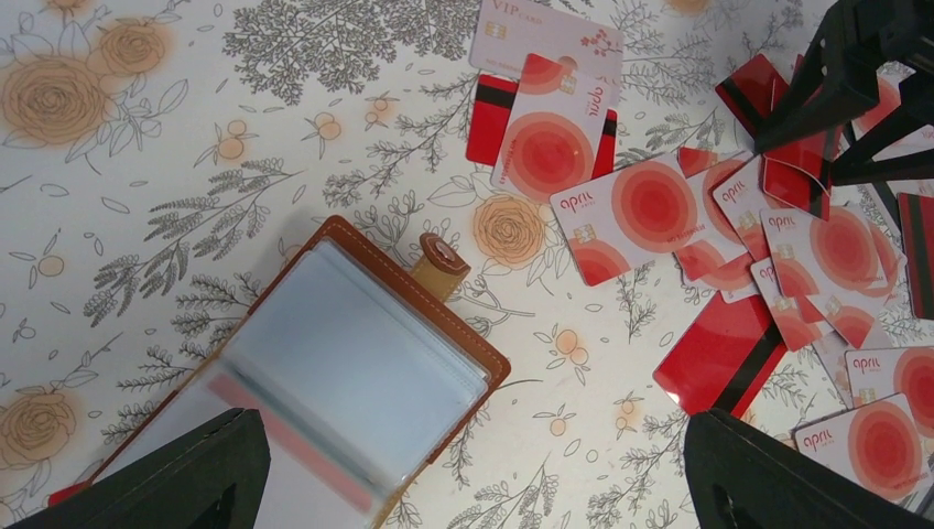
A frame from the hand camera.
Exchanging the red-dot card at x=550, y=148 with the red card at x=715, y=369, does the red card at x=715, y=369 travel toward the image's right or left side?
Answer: left
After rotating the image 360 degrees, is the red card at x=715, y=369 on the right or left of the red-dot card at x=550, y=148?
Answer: right
